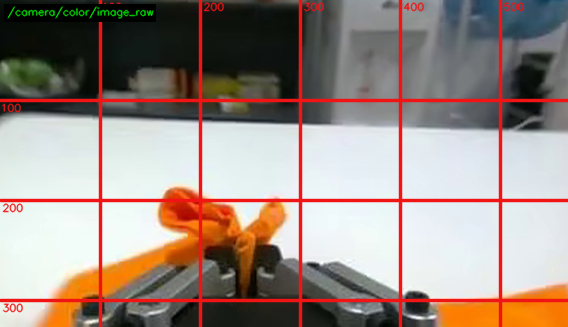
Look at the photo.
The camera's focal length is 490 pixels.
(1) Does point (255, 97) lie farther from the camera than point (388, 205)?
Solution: yes
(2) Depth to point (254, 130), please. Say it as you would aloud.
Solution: sixty-five centimetres
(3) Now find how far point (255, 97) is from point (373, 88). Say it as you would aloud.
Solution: forty-two centimetres
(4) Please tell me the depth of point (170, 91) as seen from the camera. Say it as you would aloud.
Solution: one hundred seventy-four centimetres
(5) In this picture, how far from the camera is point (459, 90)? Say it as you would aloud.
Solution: one hundred ninety-eight centimetres
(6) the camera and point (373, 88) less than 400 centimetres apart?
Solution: yes
